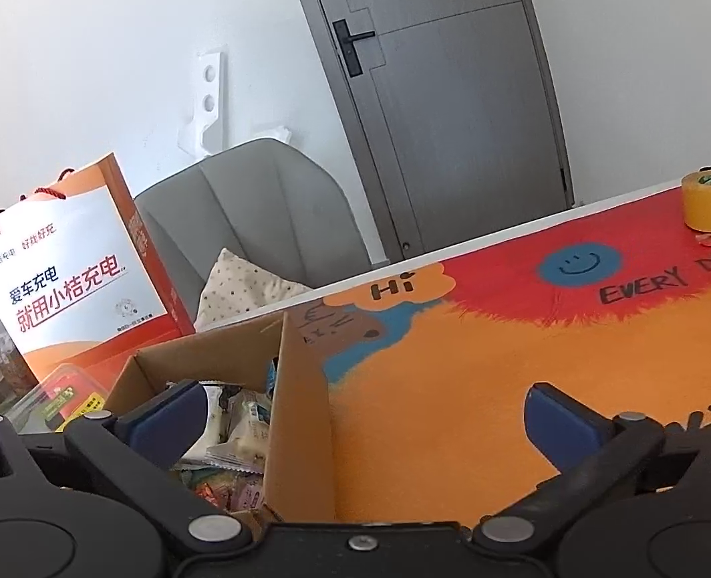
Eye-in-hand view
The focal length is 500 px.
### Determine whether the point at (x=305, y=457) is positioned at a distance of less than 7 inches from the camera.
No

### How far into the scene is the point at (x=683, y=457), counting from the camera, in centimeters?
Roughly 7.3 centimeters

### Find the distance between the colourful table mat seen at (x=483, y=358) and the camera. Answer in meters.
Roughly 0.427 meters

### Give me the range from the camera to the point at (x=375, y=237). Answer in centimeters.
Roughly 212.3 centimeters

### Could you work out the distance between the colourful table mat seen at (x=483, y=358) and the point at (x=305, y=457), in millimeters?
Roughly 194 millimeters

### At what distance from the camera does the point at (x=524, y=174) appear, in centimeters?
Roughly 200.4 centimeters

